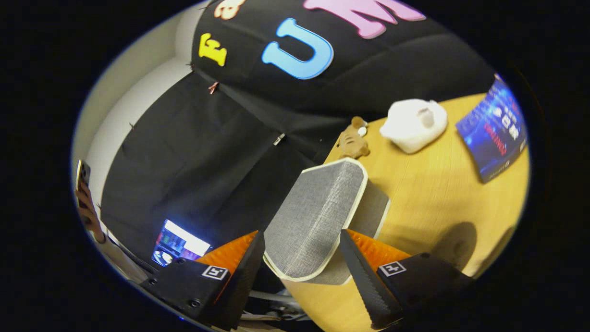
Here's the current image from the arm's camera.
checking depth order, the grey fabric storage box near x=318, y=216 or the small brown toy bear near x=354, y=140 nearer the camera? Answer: It's the grey fabric storage box.
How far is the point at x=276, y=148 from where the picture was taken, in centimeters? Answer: It's 113.4 centimetres away.
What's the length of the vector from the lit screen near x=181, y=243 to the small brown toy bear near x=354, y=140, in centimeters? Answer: My estimate is 122.5 centimetres.
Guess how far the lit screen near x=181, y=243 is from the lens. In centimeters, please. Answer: Maybe 72.1 centimetres.
